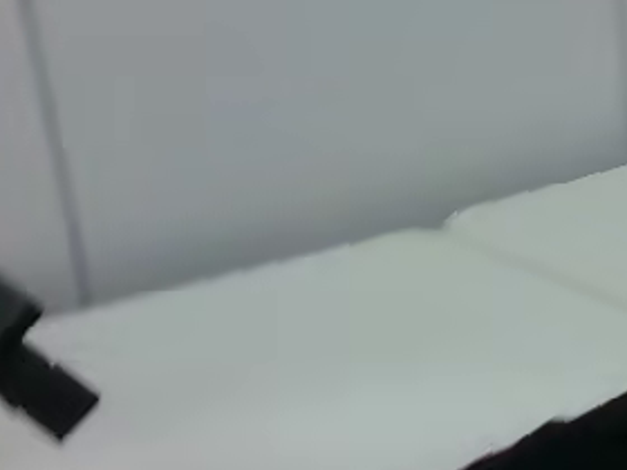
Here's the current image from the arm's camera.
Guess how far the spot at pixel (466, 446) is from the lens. 55.8 centimeters
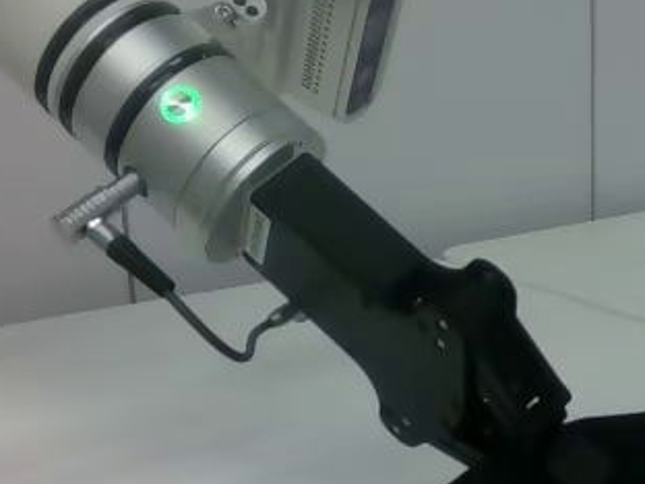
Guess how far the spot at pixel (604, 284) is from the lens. 81.8 centimeters
